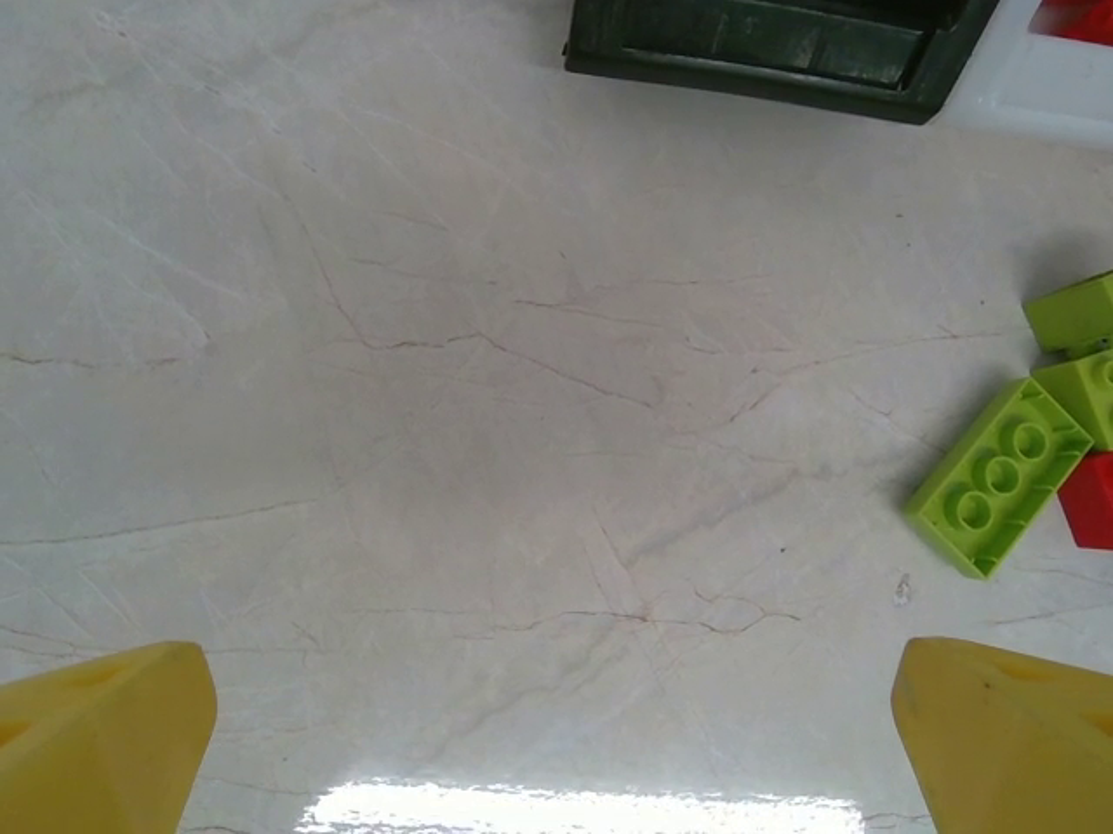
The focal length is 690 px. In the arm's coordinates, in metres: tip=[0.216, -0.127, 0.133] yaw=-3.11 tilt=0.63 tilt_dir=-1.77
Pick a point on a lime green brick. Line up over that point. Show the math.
Lime green brick: at (1021, 447)
Where the gripper would land: (485, 594)
Gap right in the image ≈ 0.180 m
Gap up in the image ≈ 0.045 m
Image right, in the arm's axes = (cos(yaw), sin(yaw)) = (cos(-3.11), sin(-3.11)) = (-1.000, -0.032)
Image up, in the arm's axes = (-sin(yaw), cos(yaw)) = (0.032, -1.000)
Move = gap right * image right + gap up * image up = 0.180 * (-1.000, -0.032) + 0.045 * (0.032, -1.000) = (-0.179, -0.051) m
Target = tip + move = (0.216, -0.127) + (-0.179, -0.051) = (0.037, -0.178) m
Length of the move = sqrt((-0.179)^2 + (-0.051)^2) = 0.186 m
Lined up to begin with (within 0.02 m)? 0.186 >= 0.02, so no
